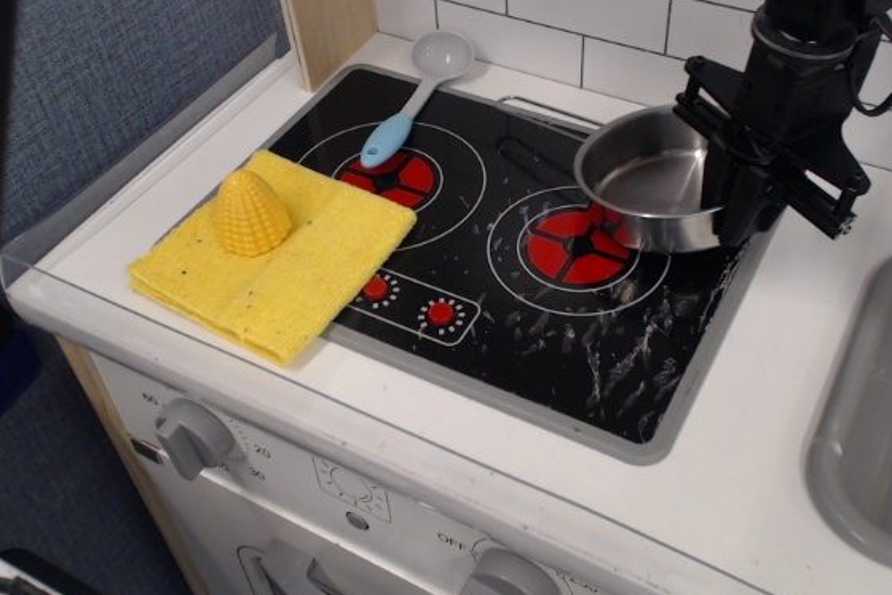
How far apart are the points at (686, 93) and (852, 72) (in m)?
0.079
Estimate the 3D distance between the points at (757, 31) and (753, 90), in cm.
3.1
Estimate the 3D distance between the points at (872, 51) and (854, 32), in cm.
2.0
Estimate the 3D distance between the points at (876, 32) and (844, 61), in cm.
1.7
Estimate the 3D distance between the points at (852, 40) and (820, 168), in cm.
5.1
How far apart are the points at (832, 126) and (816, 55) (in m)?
0.053
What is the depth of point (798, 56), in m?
0.367
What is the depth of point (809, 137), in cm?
40.5
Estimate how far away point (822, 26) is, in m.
0.361
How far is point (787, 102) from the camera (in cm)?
38.7
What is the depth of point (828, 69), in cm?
38.3
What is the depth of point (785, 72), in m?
0.382
